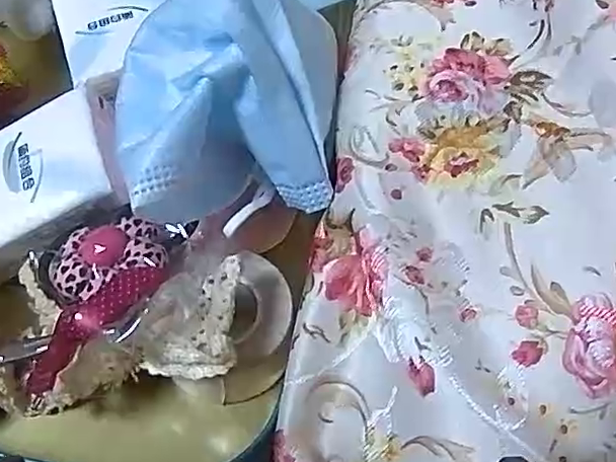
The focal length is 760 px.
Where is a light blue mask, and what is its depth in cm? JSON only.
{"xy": [228, 87], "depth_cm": 22.1}
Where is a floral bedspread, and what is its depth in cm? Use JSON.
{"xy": [589, 242], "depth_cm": 19.2}
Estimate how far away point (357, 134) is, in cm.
23.4
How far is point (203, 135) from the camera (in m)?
0.222
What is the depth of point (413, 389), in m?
0.200
